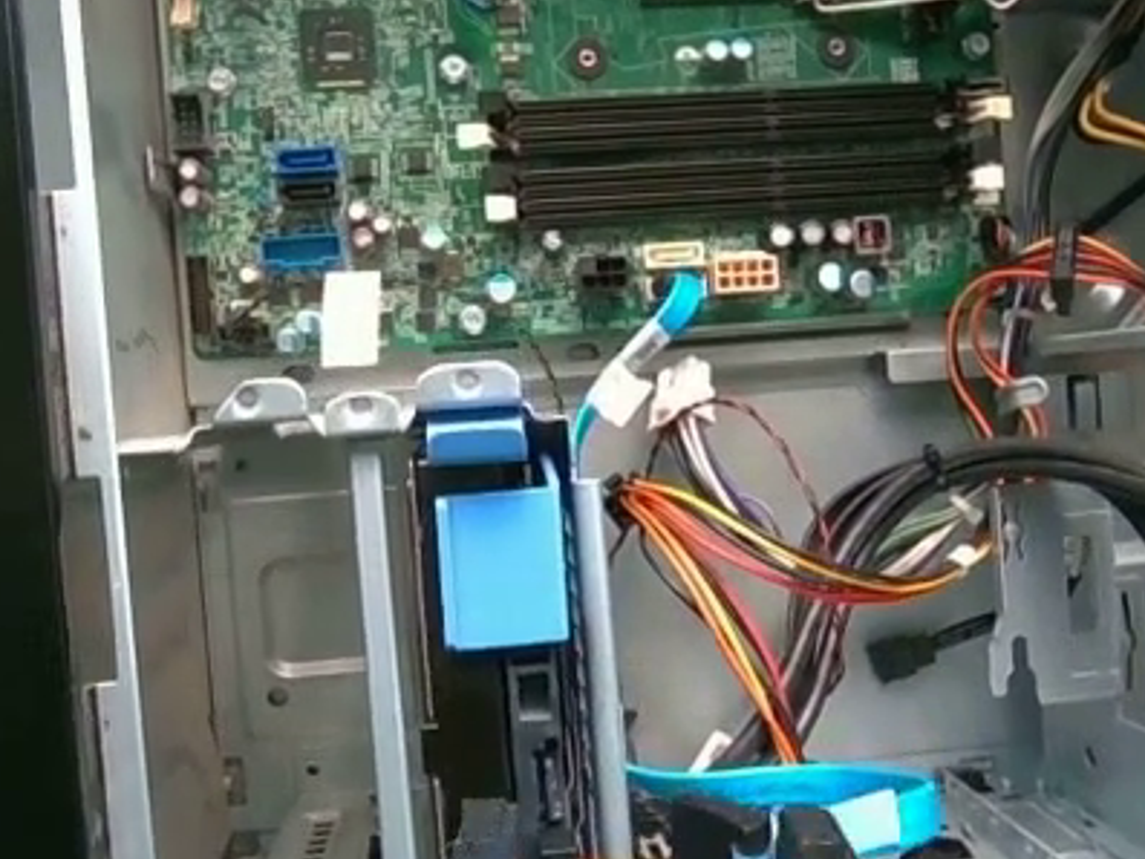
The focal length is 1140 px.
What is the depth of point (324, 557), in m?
0.345
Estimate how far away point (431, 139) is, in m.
0.333
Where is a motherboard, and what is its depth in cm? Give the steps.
Pixel: (529, 36)
Endpoints: (165, 31), (993, 31)
Apparent size = 993 - 165 = 828 px
Physical size ≈ 24.7 cm
Depth = focal length · physical size / apparent size = 1140 · 24.7 / 828 = 34.0 cm
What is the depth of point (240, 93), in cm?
32.7
